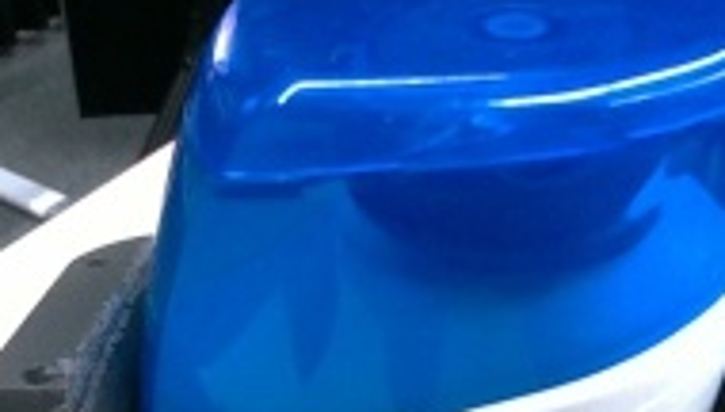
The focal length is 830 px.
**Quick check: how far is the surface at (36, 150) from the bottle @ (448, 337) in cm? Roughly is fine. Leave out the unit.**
190

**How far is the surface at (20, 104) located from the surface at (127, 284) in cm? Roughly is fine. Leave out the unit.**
208

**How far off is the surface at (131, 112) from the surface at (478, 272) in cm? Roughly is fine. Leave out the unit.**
174

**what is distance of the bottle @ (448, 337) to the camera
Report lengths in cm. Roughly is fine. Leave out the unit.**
6

